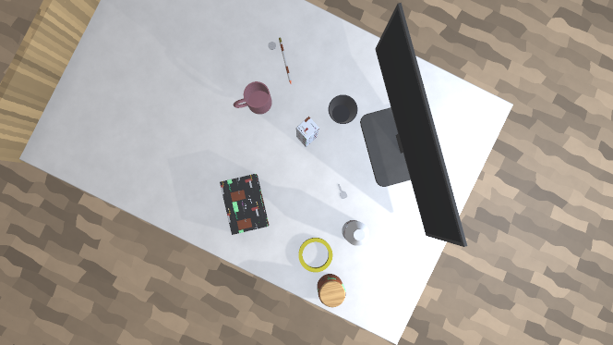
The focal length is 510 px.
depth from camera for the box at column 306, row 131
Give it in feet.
4.3 feet
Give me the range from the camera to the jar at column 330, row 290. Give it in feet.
4.4 feet
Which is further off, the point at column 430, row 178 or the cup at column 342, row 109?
The cup at column 342, row 109
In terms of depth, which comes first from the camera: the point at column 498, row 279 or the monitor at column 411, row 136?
The monitor at column 411, row 136
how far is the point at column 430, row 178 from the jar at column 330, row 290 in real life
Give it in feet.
1.3 feet
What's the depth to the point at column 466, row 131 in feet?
4.9 feet
